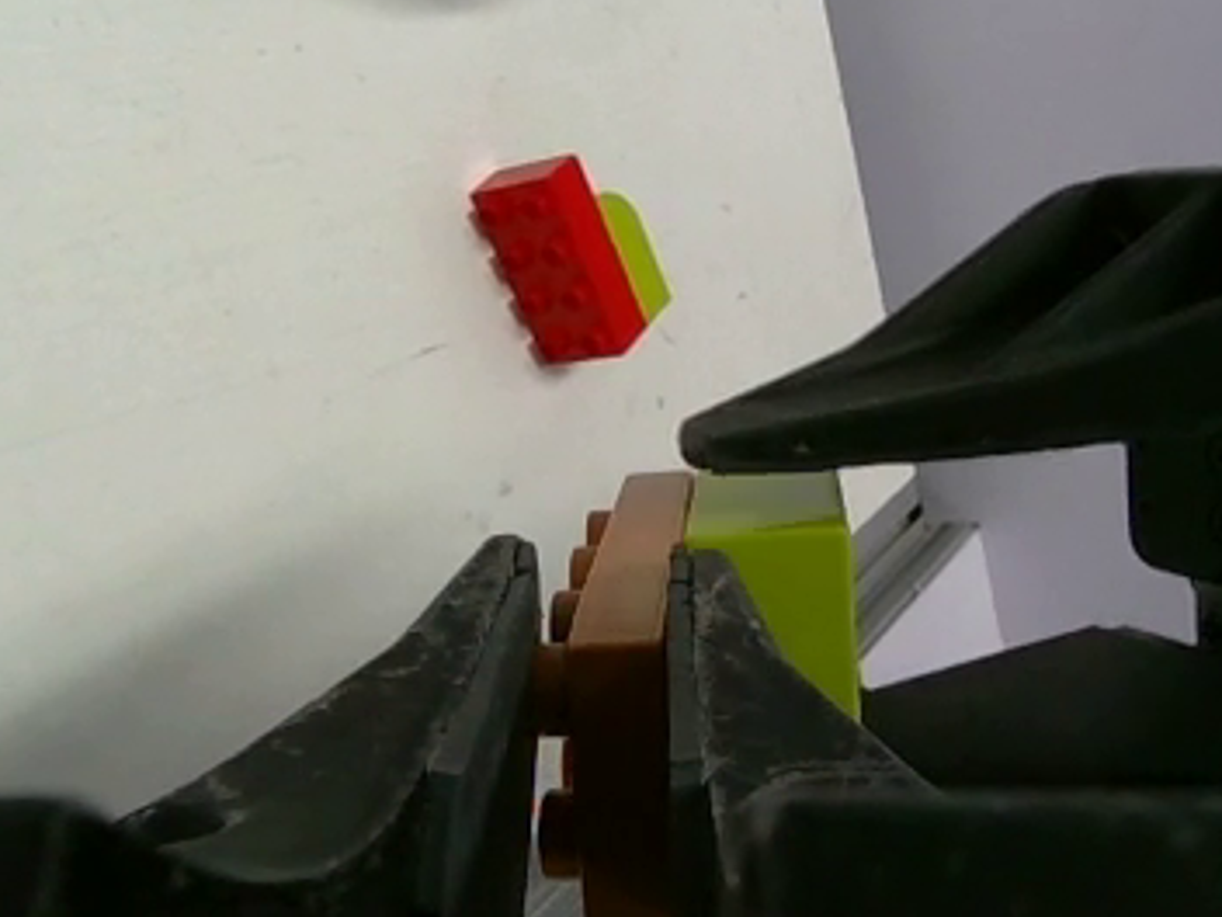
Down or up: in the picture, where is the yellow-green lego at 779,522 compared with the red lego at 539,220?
Down
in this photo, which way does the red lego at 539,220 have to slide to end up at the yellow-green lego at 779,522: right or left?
Right
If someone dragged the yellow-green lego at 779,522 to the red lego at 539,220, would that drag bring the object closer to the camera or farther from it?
Farther
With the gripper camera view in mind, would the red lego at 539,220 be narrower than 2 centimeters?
No
